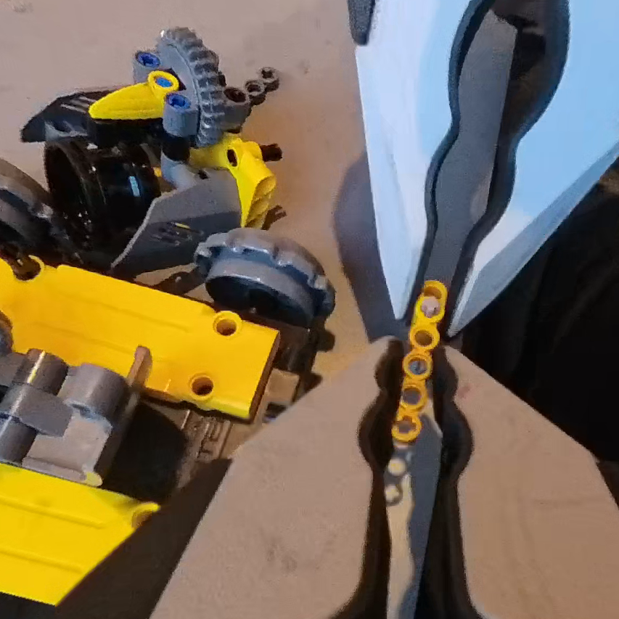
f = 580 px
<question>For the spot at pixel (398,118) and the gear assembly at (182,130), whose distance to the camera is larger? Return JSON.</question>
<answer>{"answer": "gear assembly at (182,130)"}</answer>
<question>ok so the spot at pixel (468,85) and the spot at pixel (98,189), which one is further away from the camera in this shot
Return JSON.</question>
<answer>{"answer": "spot at pixel (468,85)"}</answer>
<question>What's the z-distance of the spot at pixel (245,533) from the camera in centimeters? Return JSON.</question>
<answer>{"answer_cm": 8.1}</answer>
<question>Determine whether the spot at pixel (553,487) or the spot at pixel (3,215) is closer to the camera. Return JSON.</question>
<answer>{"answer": "spot at pixel (553,487)"}</answer>
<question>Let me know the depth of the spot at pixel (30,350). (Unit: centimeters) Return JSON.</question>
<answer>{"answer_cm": 13.9}</answer>
